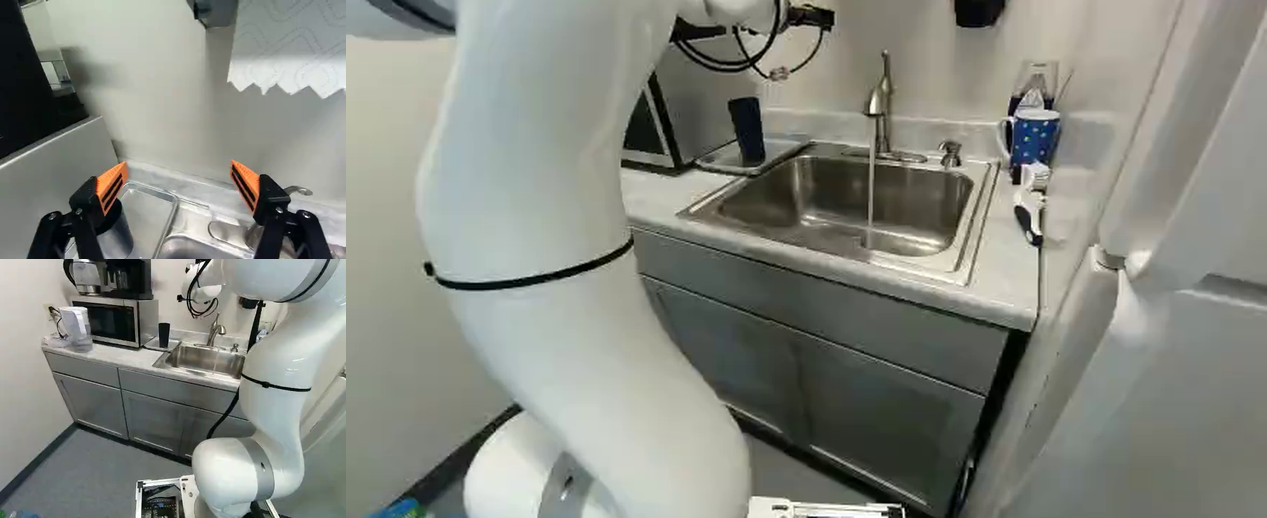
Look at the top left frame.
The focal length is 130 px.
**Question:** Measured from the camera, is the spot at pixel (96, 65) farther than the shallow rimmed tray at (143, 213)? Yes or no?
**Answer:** no

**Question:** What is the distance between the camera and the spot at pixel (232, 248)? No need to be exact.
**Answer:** Its depth is about 14 inches.

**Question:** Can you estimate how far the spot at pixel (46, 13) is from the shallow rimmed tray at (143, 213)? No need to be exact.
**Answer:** About 27 inches apart.

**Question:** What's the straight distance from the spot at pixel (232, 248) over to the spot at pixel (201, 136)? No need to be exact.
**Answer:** 13 inches

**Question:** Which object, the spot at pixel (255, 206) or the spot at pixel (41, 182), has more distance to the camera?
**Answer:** My answer is the spot at pixel (41, 182).

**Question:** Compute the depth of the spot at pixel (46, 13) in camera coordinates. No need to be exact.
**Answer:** Around 14 inches.

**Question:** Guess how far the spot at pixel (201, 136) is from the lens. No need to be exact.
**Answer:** Roughly 15 inches.

